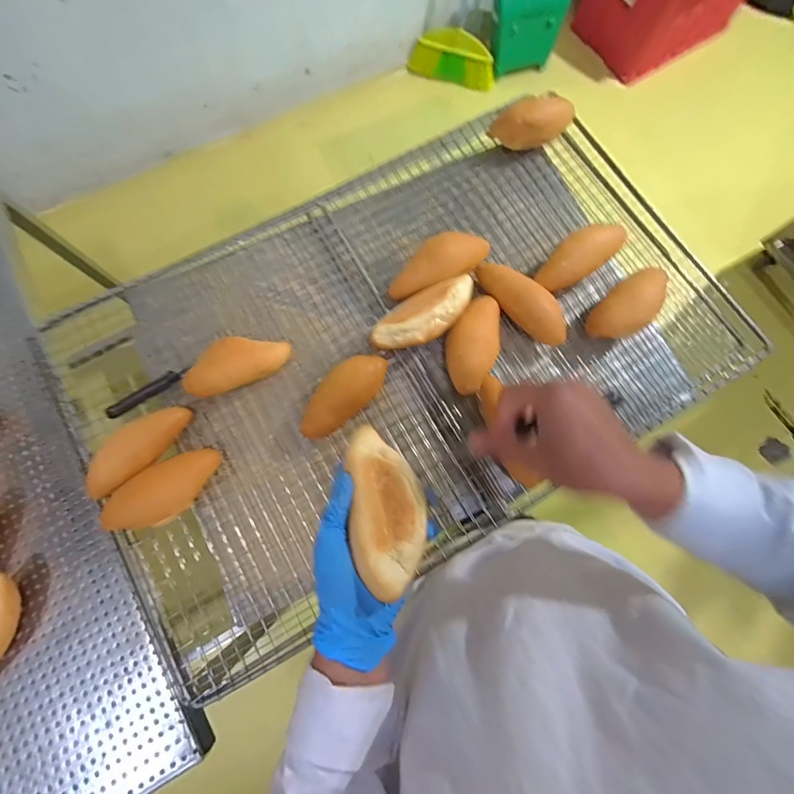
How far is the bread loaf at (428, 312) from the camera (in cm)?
55.9
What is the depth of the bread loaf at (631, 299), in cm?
57.2
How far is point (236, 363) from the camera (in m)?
0.515
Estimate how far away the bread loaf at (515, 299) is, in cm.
56.9
